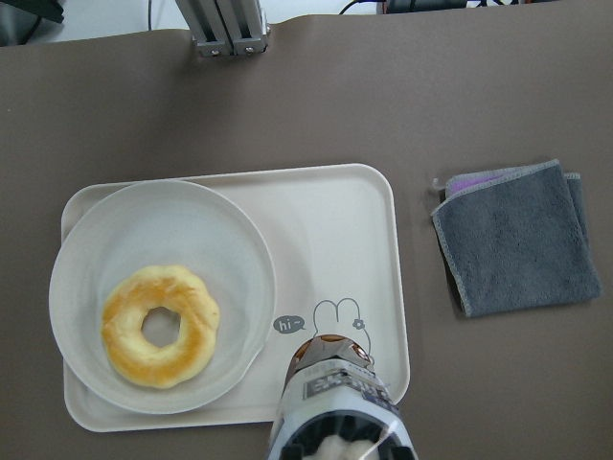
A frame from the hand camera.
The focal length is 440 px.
Q: Tell me the distance from the viewpoint to pixel (102, 74). Give it in cm. No need to be exact.
A: approx. 44 centimetres
Q: From pixel (590, 218), how far is pixel (485, 317) (cm)? No need to be exact.
A: approx. 14 centimetres
Q: What's the distance from my viewpoint to pixel (497, 151) (cm)? No need to be exact.
A: approx. 42 centimetres
